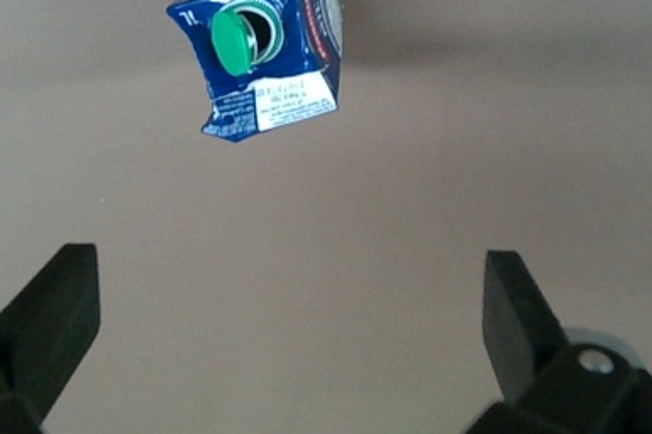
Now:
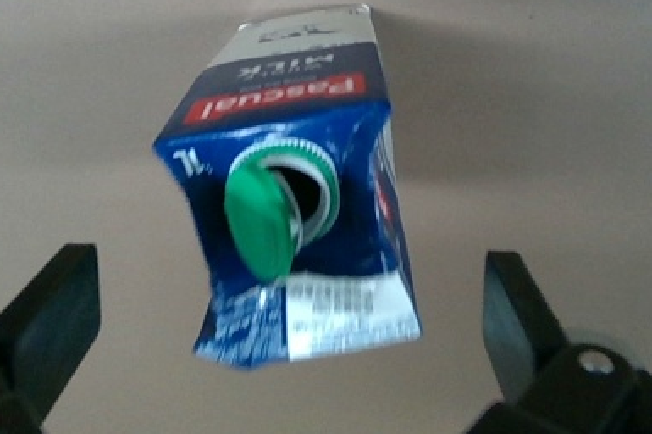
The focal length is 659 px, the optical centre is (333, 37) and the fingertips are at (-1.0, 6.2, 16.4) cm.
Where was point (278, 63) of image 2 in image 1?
out of view
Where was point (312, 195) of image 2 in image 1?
[265, 31]
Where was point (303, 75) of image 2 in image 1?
out of view
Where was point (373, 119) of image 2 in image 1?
out of view
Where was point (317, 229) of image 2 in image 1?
[269, 51]
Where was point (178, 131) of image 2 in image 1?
[181, 1]
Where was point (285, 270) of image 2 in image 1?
[248, 68]
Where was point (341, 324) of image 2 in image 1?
[288, 106]
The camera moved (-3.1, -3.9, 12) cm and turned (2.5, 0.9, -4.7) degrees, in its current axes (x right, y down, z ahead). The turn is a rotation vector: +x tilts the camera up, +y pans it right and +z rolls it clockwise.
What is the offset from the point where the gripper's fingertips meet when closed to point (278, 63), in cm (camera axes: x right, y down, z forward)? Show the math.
Same point in image 1: out of view, so can't triangulate
Depth by eye ≈ 25.8 cm
Right of the camera = (x - centre x) * depth / focal length = (278 - 333) * 25.8 / 659 = -2.2 cm
Down from the camera = (y - centre y) * depth / focal length = (63 - 37) * 25.8 / 659 = 1.0 cm
Offset = (right, down, depth) - fingertips = (-2.2, 1.0, 25.8) - (-1.0, 6.2, 16.4) = (-1.2, -5.2, 9.4) cm
Between the fingers? no
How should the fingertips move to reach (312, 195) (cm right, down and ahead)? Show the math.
Same point in image 1: (265, 31)
Lens distortion: small
With the camera's turn undone = (265, 31) rotated by (-2.5, -0.9, 4.7) degrees = (254, 54)
Parallax in y = 54 - 195 = -141 px
Pixels from centre = 54 - 37 = 17 px
Depth = (focal length * move down - pixels from centre * move ahead) / parallax = (659 * (-3.9) - 17 * 12) / (-141) = (-2570.1 - 204) / (-141) = -2774.1 / (-141) = 19.7 cm
Right of the camera = (x - centre x) * depth / focal length = (312 - 333) * 19.7 / 659 = -0.6 cm
Down from the camera = (y - centre y) * depth / focal length = (195 - 37) * 19.7 / 659 = 4.7 cm
Offset = (right, down, depth) - fingertips = (-0.6, 4.7, 19.7) - (-1.0, 6.2, 16.4) = (0.4, -1.5, 3.3) cm
Between the fingers? no
